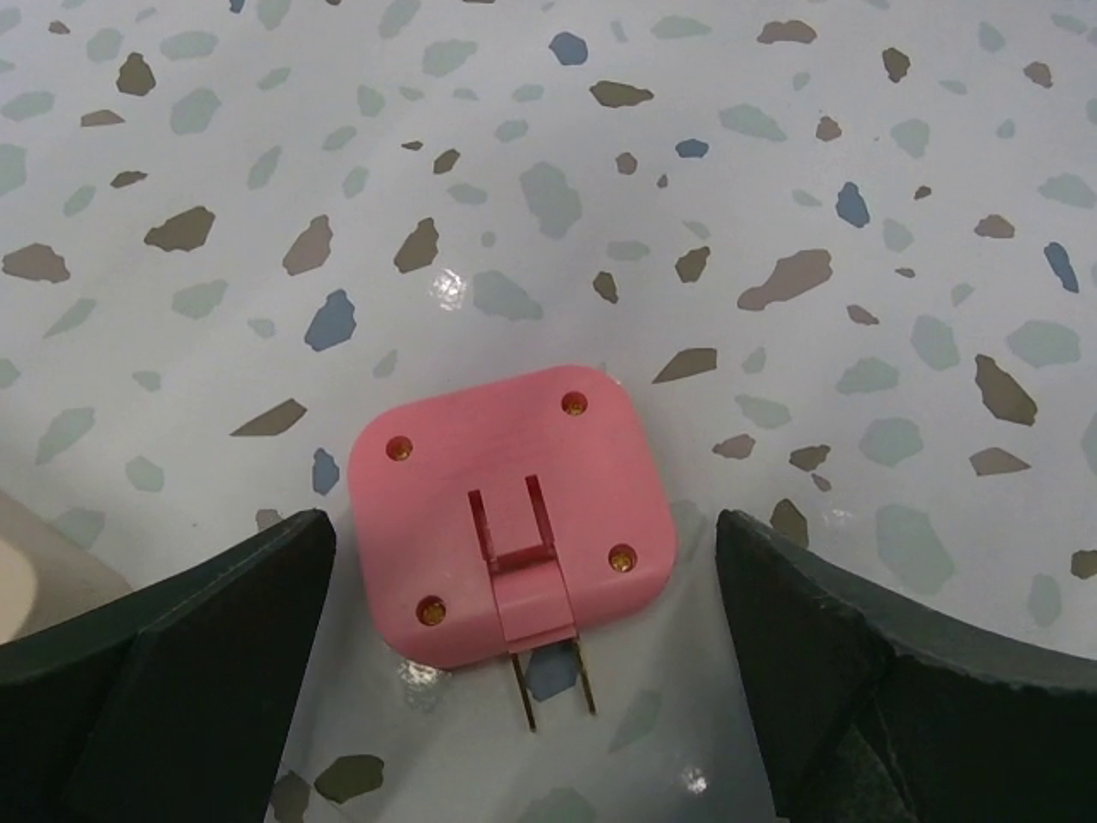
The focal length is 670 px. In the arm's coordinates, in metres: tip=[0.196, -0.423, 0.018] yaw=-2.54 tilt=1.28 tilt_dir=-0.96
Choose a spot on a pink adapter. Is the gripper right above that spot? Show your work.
Pink adapter: at (508, 501)
Going straight down, the gripper lands at: (522, 527)
Error right in the image ≈ -0.003 m
Error up in the image ≈ 0.003 m
Image right, in the arm's axes = (cos(yaw), sin(yaw)) = (cos(-2.54), sin(-2.54)) = (-0.824, -0.566)
Image up, in the arm's axes = (-sin(yaw), cos(yaw)) = (0.566, -0.824)
Move = error right × image right + error up × image up = -0.003 × (-0.824, -0.566) + 0.003 × (0.566, -0.824) = (0.004, -0.001) m
New position = tip + move = (0.196, -0.423) + (0.004, -0.001) = (0.200, -0.424) m
Length of the move = √(0.004² + (-0.001)²) = 0.004 m
Lined up (within 0.02 m)? 0.004 < 0.02, so yes
